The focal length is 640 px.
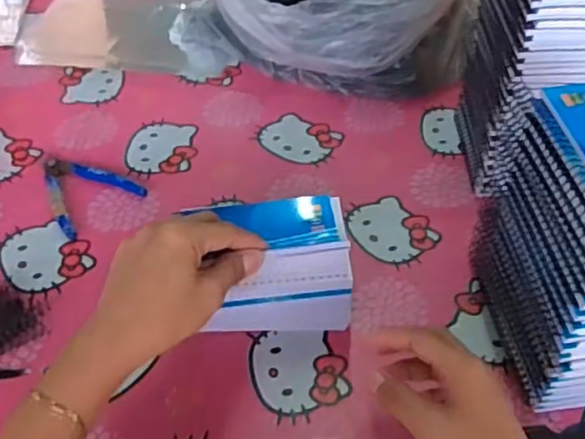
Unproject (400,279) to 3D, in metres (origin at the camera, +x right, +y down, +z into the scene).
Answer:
(0.098, 0.054, 0.580)

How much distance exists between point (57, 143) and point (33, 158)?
0.030 m

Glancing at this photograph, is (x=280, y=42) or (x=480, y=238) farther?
(x=280, y=42)

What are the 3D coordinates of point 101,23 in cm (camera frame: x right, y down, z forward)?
(-27.4, -28.4, 95.4)

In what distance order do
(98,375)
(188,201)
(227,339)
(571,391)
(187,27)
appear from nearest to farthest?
1. (98,375)
2. (571,391)
3. (227,339)
4. (188,201)
5. (187,27)

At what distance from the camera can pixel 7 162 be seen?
2.292 feet

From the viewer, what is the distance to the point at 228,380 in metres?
0.518

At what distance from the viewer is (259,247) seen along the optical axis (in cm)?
48.1

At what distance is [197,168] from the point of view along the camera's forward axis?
68.5 cm

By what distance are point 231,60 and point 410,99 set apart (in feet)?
0.760

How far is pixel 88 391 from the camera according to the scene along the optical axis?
0.380m

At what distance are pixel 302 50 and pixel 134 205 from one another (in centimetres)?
24.9

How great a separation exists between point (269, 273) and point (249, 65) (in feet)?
1.284

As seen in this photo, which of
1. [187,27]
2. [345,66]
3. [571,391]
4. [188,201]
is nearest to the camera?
[571,391]

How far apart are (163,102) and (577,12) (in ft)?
1.535

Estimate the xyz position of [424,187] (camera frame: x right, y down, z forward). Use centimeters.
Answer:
(13.6, -3.3, 65.2)

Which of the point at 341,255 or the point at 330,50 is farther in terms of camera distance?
the point at 330,50

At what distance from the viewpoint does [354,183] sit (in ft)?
2.161

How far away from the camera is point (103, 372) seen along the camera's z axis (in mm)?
387

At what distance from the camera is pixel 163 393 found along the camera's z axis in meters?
0.511

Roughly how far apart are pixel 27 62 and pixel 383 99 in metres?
0.445

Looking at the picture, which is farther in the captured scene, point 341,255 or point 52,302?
point 52,302

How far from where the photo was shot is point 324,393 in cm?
50.9
